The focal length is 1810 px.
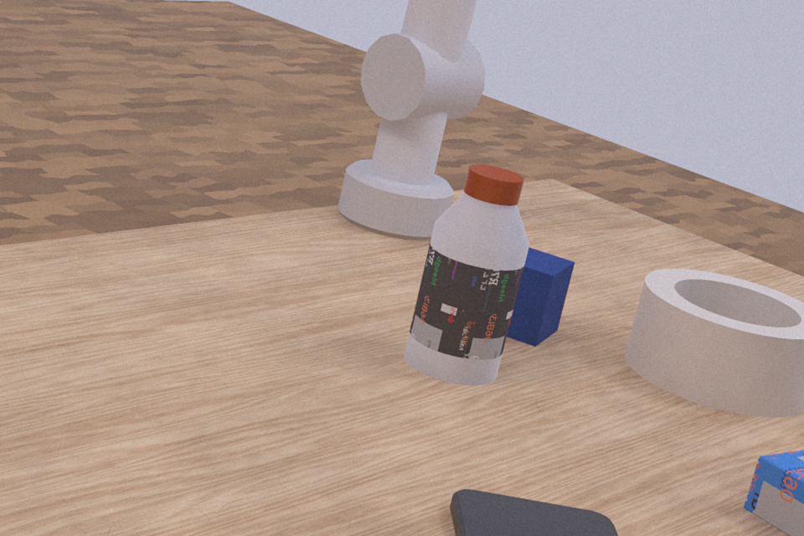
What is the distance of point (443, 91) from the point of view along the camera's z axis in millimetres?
1187

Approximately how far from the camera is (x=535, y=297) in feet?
3.45

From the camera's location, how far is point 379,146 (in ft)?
3.99

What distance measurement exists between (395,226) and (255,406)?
0.35 m

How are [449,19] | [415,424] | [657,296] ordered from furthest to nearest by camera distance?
[449,19], [657,296], [415,424]

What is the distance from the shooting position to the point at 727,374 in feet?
3.33

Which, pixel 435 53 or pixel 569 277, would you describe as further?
pixel 435 53

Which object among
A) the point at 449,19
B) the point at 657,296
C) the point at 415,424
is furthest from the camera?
the point at 449,19

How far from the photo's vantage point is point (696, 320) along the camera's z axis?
101.7 centimetres

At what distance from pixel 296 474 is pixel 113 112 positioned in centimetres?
436.9

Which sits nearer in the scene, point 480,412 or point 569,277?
point 480,412

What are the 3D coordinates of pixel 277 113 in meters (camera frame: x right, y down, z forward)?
(-0.378, -0.470, 5.516)

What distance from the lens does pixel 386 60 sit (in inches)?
46.92

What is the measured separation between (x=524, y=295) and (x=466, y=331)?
0.10 m

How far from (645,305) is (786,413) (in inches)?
3.97

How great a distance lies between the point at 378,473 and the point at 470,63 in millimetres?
443

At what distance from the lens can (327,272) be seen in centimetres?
110.6

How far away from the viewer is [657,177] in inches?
229.54

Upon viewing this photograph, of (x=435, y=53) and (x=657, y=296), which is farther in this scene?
(x=435, y=53)

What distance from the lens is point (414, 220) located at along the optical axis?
47.45 inches

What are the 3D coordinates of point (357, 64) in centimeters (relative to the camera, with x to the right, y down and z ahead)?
(-16.2, -73.5, 654.3)

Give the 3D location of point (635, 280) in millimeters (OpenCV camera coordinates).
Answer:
(159, 9, 1239)

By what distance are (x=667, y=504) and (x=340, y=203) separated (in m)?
0.42
